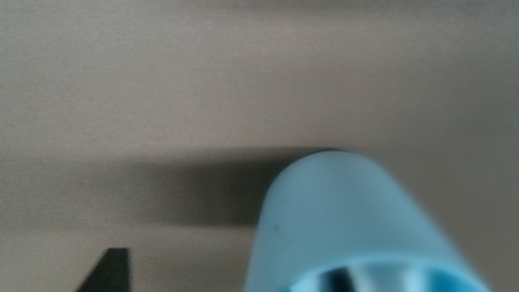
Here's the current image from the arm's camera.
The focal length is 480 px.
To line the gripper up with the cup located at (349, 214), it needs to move 3.8 cm right.
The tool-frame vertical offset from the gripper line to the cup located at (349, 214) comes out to 3.3 cm up.
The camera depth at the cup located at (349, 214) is 14.0 cm.
